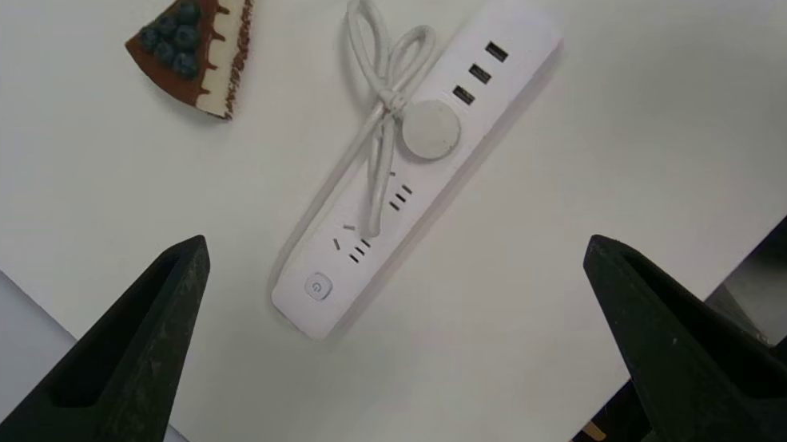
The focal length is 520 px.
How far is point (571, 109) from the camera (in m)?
0.295
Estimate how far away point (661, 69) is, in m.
0.277
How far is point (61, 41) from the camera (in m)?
0.413
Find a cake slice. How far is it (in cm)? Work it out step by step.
Position in the image: (190, 48)
Opposite edges: (149, 24), (248, 49)
Span in the image = sqrt((248 - 149)^2 + (49 - 24)^2) = 102 px
True span: about 6.3 cm
Depth = focal length * true span / span in the image = 520 * 6.3 / 102 = 32.1 cm
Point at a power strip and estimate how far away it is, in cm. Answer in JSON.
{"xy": [496, 54], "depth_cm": 27.7}
